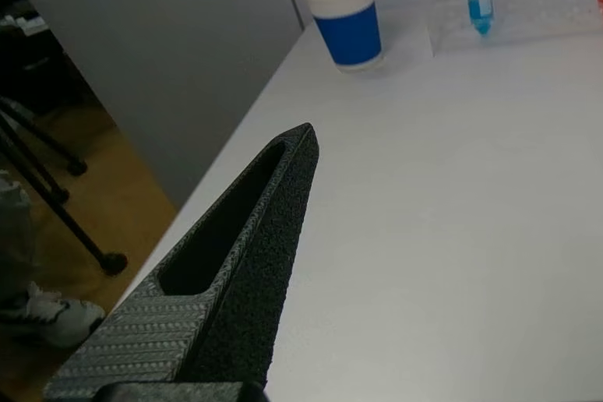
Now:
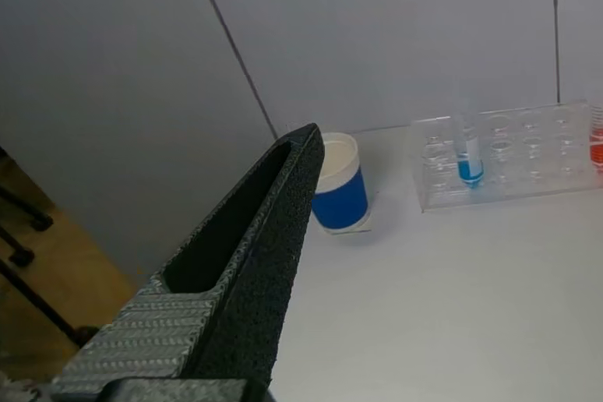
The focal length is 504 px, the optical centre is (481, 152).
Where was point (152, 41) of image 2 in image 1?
out of view
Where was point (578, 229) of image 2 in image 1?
[584, 57]
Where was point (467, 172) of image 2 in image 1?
[477, 11]
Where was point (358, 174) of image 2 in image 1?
[373, 9]
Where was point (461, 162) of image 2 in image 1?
[471, 1]
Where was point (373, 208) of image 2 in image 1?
[386, 54]
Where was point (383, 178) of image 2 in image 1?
[398, 35]
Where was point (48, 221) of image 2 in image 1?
[83, 166]
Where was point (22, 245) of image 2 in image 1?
[59, 185]
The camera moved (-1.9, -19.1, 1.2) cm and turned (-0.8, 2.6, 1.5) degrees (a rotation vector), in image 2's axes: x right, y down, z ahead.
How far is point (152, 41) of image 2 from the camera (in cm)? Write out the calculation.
Same point in image 1: out of view, so can't triangulate
Depth by eye ≈ 64.2 cm
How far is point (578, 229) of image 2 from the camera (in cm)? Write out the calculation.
Same point in image 1: (584, 57)
Lens distortion: small
Corrected for the turn = (584, 57) rotated by (0.8, -2.6, -1.5) degrees = (558, 48)
Disparity in y = 48 - 229 = -181 px
Pixels from centre = 48 - 152 = -104 px
Depth = (focal length × move down - pixels from centre × move ahead) / disparity = (504 × (-19.1) - (-104) × 1.2) / (-181) = (-9626.4 - (-124.8)) / (-181) = -9501.6 / (-181) = 52.5 cm
